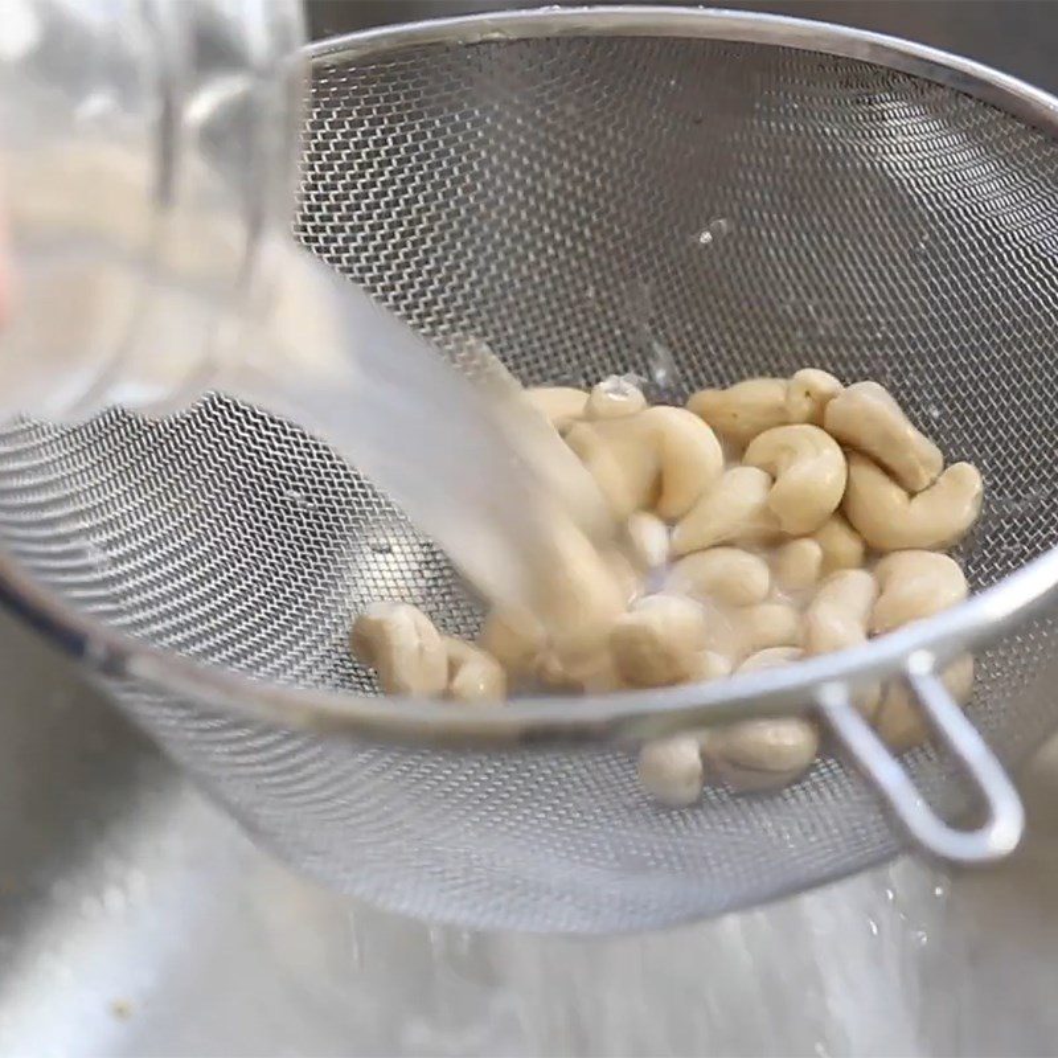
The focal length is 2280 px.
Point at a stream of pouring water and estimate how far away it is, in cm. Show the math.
Location: (422, 429)
Opposite edges: (271, 307), (599, 537)
Apparent size = √((599 - 271)² + (537 - 307)²) = 401 px
Physical size ≈ 6.6 cm
Distance from the camera = focal length · physical size / apparent size = 2280 · 6.6 / 401 = 37.5 cm
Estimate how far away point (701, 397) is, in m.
0.436
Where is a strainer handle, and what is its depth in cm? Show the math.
Location: (905, 787)
Opposite edges: (841, 684), (1011, 851)
Apparent size = √((1011 - 841)² + (851 - 684)²) = 238 px
Physical size ≈ 3.2 cm
Distance from the camera = focal length · physical size / apparent size = 2280 · 3.2 / 238 = 30.7 cm
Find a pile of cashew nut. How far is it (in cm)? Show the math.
Location: (722, 565)
Opposite edges: (384, 681), (976, 480)
Apparent size = √((976 - 384)² + (681 - 480)²) = 625 px
Physical size ≈ 11.2 cm
Distance from the camera = focal length · physical size / apparent size = 2280 · 11.2 / 625 = 40.9 cm
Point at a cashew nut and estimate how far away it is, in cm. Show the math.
Location: (650, 459)
Opposite edges: (570, 447), (722, 467)
Apparent size = √((722 - 570)² + (467 - 447)²) = 153 px
Physical size ≈ 2.8 cm
Distance from the camera = focal length · physical size / apparent size = 2280 · 2.8 / 153 = 41.7 cm
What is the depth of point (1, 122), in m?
0.296
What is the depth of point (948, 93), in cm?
40.8
